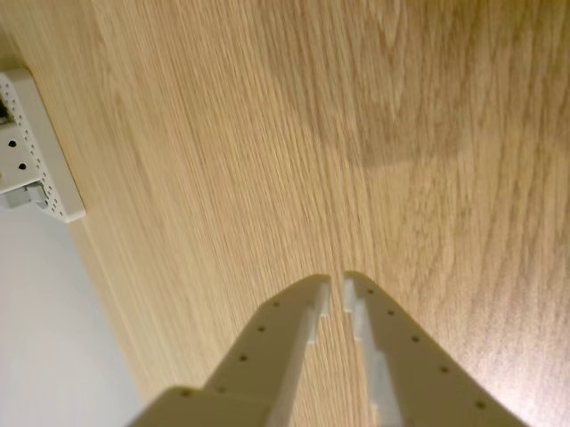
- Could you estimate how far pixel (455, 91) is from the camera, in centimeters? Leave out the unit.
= 10.5
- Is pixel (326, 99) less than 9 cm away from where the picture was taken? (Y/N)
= N.
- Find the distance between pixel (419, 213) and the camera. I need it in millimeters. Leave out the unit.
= 131
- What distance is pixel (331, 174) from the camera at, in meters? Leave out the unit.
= 0.152
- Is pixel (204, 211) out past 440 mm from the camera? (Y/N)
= N.
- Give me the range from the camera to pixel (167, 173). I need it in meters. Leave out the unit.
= 0.238
